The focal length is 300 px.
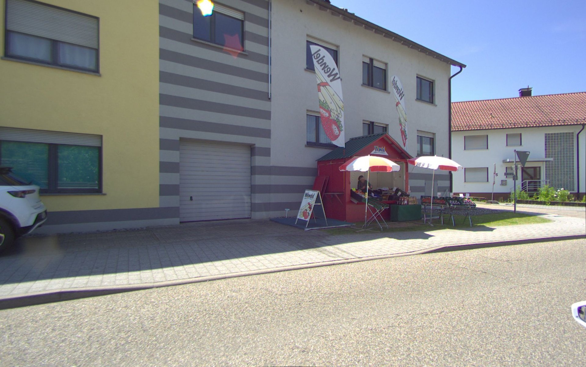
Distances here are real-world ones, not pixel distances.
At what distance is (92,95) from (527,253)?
10.8 metres

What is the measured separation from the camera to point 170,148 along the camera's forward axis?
8601mm

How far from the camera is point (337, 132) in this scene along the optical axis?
9.95 m

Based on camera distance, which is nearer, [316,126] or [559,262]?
[559,262]

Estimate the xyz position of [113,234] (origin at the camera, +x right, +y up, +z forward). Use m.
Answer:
(-4.18, -1.07, 6.91)

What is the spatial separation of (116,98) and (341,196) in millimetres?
7009

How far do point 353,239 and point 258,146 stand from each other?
4728 mm

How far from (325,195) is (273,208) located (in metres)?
1.85

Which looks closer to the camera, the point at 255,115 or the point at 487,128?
the point at 255,115

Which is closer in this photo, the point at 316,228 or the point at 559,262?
the point at 559,262

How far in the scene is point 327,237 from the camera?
7320 mm

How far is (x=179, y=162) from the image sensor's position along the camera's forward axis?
911cm

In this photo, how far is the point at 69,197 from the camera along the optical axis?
7.30 metres

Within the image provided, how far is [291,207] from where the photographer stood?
429 inches

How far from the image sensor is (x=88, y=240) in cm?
636

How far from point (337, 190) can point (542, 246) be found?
548 centimetres

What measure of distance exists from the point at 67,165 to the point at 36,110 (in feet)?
4.33

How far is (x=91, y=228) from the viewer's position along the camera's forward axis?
7.50 m

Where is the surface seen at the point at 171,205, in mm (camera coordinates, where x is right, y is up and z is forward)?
(-3550, -533, 8618)

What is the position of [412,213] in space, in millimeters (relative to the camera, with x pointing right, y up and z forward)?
(4277, -980, 10954)

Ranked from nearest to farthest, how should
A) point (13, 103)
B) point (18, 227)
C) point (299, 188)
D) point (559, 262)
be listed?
point (18, 227), point (559, 262), point (13, 103), point (299, 188)

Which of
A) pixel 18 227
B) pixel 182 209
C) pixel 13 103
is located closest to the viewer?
pixel 18 227

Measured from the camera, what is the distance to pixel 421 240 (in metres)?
7.09
